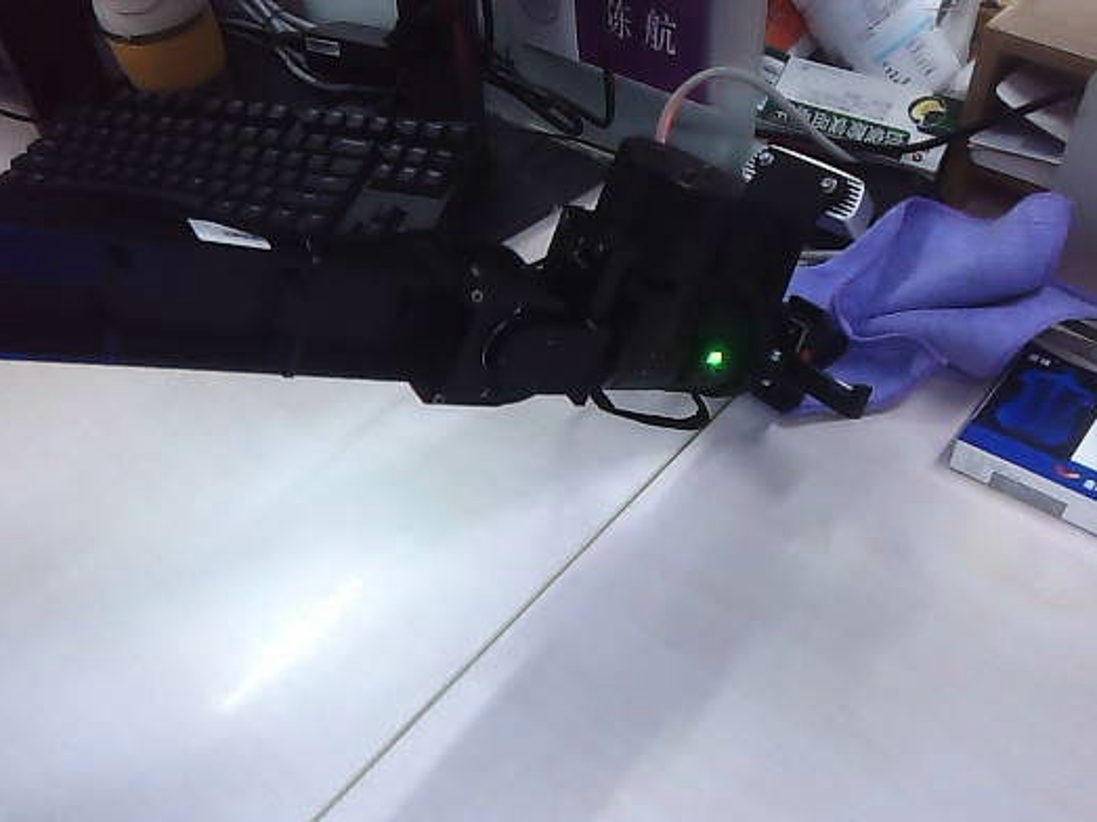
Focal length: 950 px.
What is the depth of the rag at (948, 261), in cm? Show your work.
Actual size ≈ 11.9 cm
Opposite edges: (920, 198), (997, 373)
Size in the image = √((997 − 920)² + (373 − 198)²) = 191 px
Distance from the camera = focal length × actual size ÷ size in the image = 950 × 11.9 ÷ 191 = 59.2 cm
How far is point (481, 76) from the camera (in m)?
0.71
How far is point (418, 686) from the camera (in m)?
0.46
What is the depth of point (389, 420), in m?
0.58
